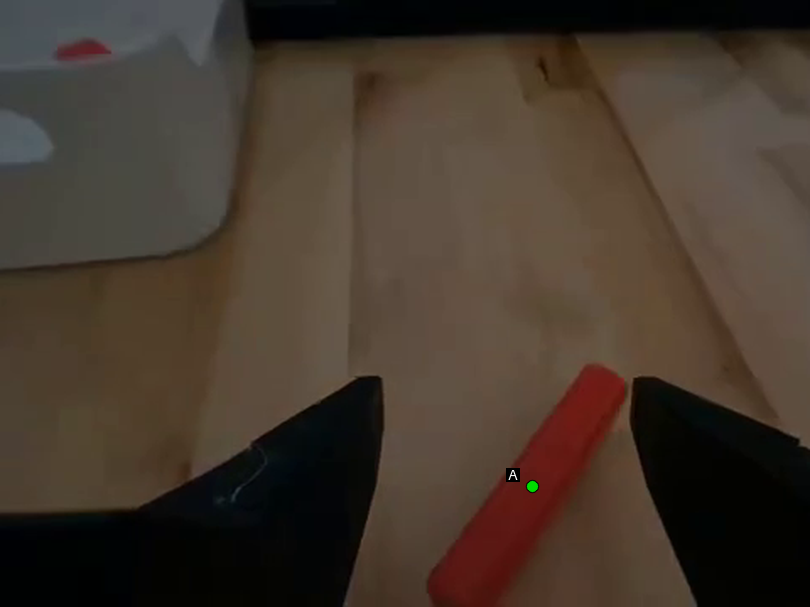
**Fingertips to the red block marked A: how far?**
1.7 inches

